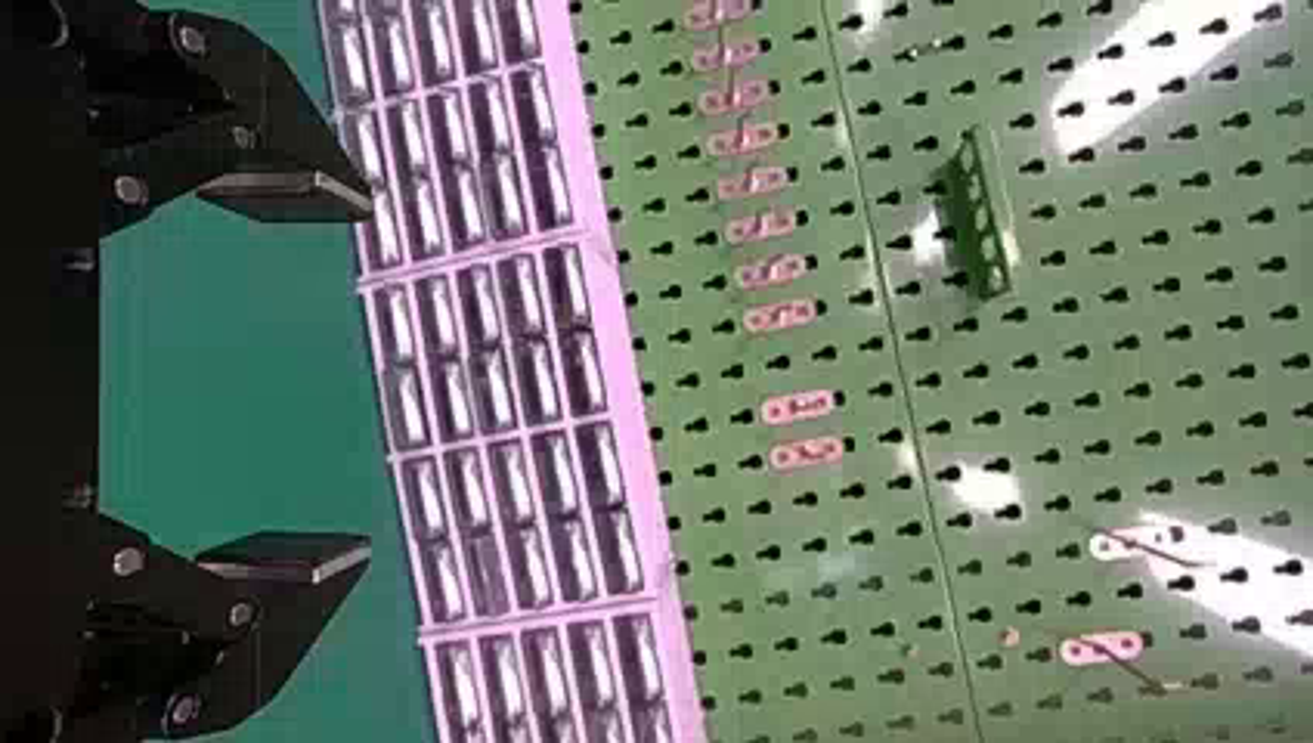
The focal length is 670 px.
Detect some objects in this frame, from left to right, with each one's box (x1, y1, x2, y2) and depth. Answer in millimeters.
- silver metal piece: [381, 285, 415, 362]; 618 mm
- silver metal piece: [412, 458, 446, 539]; 611 mm
- silver metal piece: [415, 180, 443, 254]; 619 mm
- silver metal piece: [427, 279, 458, 356]; 615 mm
- silver metal piece: [443, 362, 474, 437]; 608 mm
- silver metal piece: [455, 449, 489, 529]; 606 mm
- silver metal piece: [455, 167, 486, 245]; 613 mm
- silver metal piece: [495, 155, 526, 235]; 605 mm
- silver metal piece: [495, 443, 536, 526]; 601 mm
- silver metal piece: [520, 529, 551, 607]; 591 mm
- silver metal piece: [530, 68, 557, 142]; 605 mm
- silver metal piece: [542, 149, 573, 226]; 602 mm
- silver metal piece: [564, 520, 598, 601]; 586 mm
- green perforated board: [573, 0, 1313, 743]; 698 mm
- silver metal piece: [607, 511, 641, 594]; 582 mm
- green terminal block: [938, 127, 1016, 300]; 669 mm

